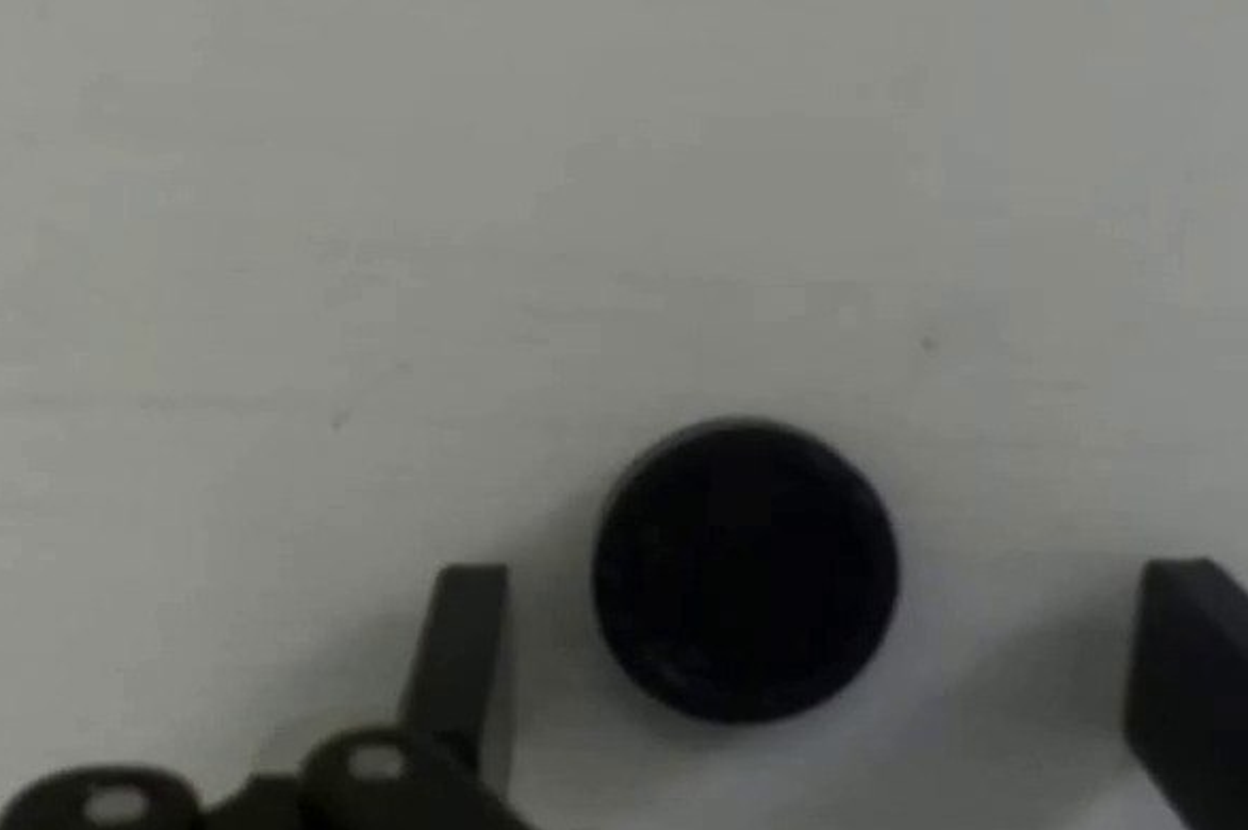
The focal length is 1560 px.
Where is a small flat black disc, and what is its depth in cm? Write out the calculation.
Position in the image: (746, 569)
Opposite edges: (593, 572), (899, 572)
Apparent span = 899 - 593 = 306 px
True span: about 3.2 cm
Depth = focal length * true span / apparent span = 1560 * 3.2 / 306 = 16.3 cm
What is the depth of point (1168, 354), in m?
0.164
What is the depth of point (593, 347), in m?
0.162
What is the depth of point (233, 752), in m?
0.168
